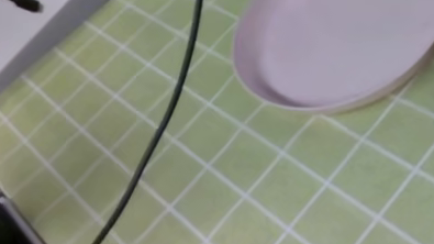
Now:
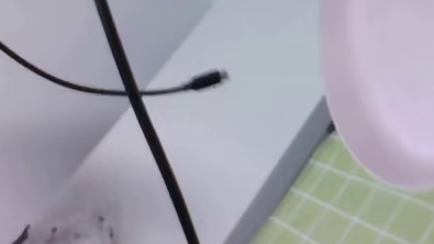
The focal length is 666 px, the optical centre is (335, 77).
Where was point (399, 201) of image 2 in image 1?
[229, 20]
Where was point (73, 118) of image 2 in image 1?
out of view
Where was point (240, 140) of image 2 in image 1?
out of view
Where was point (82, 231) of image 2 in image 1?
out of view
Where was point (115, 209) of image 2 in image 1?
out of view
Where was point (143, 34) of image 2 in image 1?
out of view
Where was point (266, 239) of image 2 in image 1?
[77, 44]
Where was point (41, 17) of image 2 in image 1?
out of view
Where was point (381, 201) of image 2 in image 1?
[210, 18]
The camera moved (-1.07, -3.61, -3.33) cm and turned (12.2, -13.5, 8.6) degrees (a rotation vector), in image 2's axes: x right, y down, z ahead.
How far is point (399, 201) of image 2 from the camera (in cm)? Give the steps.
Match in image 1: (229, 20)
Lens distortion: small
Without the rotation = (229, 20) rotated by (-12.2, 13.5, -8.6) degrees = (390, 167)
Disparity in y = 167 - 201 = -34 px
Pixels from centre = 167 - 77 = 90 px
Depth = (focal length * move down - pixels from centre * move ahead) / disparity = (666 * (-3.61) - 90 * (-3.33)) / (-34) = (-2404.26 - (-299.7)) / (-34) = -2104.56 / (-34) = 61.9 cm
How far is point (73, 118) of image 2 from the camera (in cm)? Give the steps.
Match in image 1: out of view, so can't triangulate
Depth by eye ~ 124.4 cm
